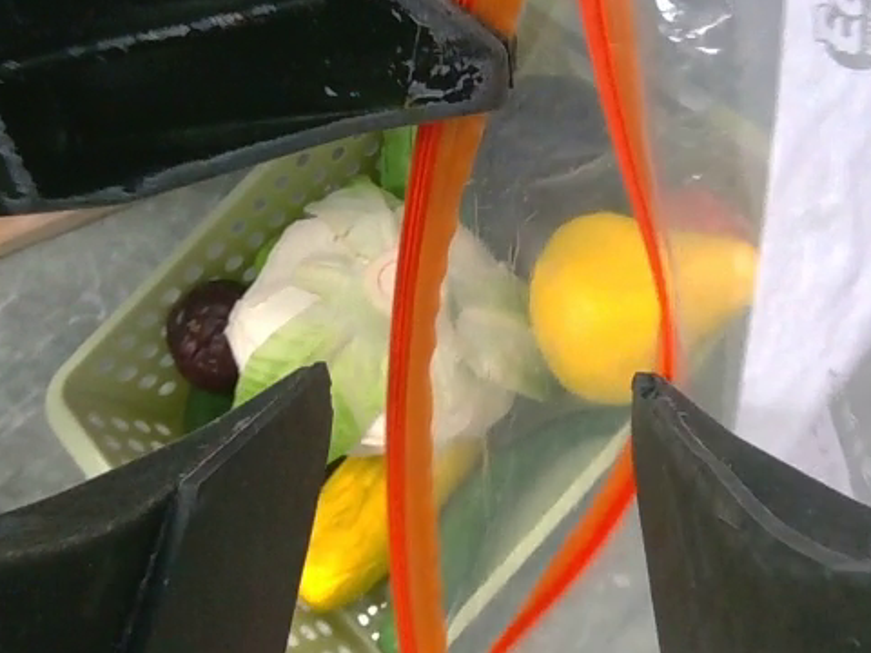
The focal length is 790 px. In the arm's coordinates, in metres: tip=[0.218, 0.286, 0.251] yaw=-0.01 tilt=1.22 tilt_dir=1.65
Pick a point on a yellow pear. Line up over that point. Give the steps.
Yellow pear: pixel (596, 312)
Going straight down, the gripper lands at: (591, 474)
Offset right in the picture: about 0.007 m
Offset up in the picture: about 0.052 m
Picture right, in the arm's axes = (cos(yaw), sin(yaw)) = (cos(-0.01), sin(-0.01)) = (1.000, -0.010)
Picture up, in the arm's axes = (-sin(yaw), cos(yaw)) = (0.010, 1.000)
Move = offset right * picture right + offset up * picture up = 0.007 * (1.000, -0.010) + 0.052 * (0.010, 1.000) = (0.008, 0.052) m
Goal = tip + move = (0.218, 0.286) + (0.008, 0.052) = (0.226, 0.338) m
Distance to move = sqrt(0.008^2 + 0.052^2) = 0.053 m
Already lined up (within 0.02 m)? 0.053 >= 0.02, so no
